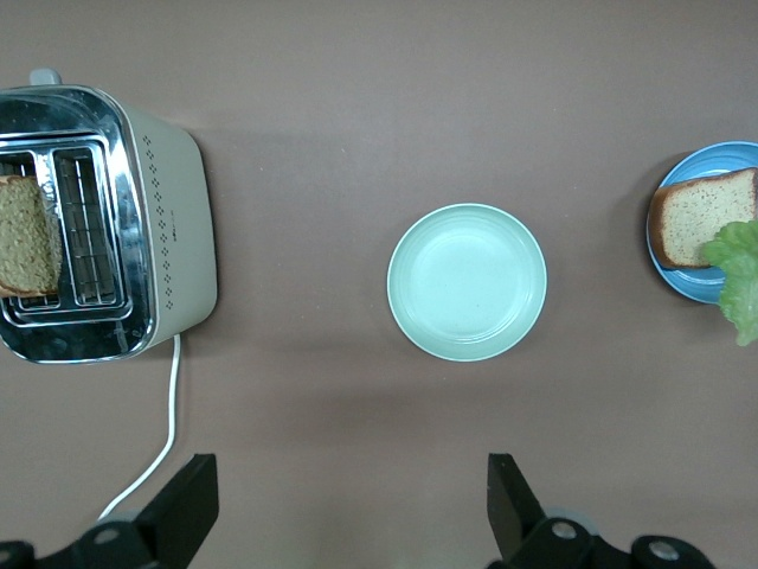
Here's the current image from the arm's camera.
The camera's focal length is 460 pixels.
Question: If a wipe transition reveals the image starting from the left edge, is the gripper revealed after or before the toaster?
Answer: after

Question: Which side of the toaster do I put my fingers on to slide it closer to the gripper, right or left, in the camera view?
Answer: left

